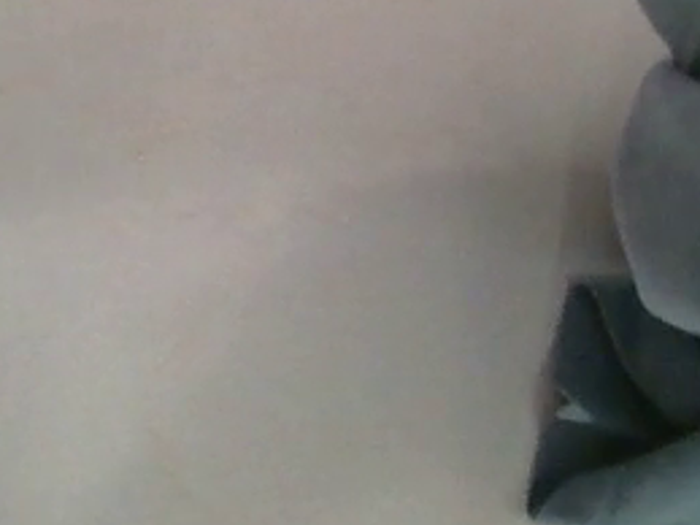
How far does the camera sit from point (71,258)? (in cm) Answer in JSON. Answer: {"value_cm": 29.6}
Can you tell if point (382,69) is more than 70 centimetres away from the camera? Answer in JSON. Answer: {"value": false}
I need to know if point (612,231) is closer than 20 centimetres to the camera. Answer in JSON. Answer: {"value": false}
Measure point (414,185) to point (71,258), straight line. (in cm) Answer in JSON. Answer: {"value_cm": 10.9}
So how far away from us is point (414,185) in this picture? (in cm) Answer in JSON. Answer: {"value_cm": 33.9}
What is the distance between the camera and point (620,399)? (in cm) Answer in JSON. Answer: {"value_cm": 34.3}
